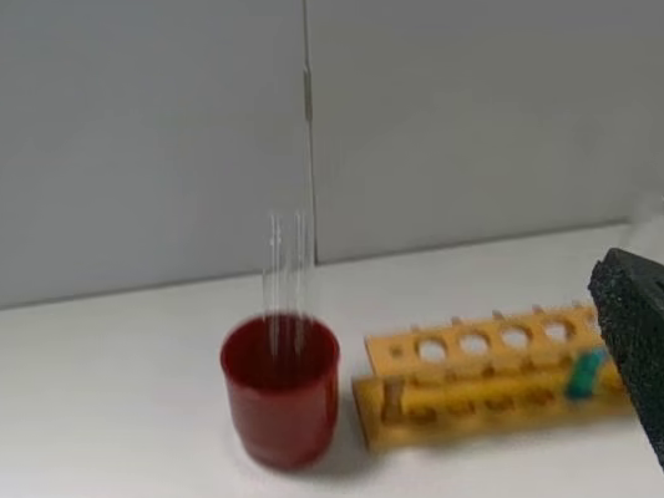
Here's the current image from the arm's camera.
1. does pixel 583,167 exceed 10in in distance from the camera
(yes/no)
yes
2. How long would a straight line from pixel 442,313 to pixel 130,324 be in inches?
11.0
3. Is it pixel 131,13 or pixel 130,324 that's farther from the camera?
pixel 130,324
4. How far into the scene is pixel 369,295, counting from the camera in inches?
28.9
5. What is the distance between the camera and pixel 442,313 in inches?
28.0
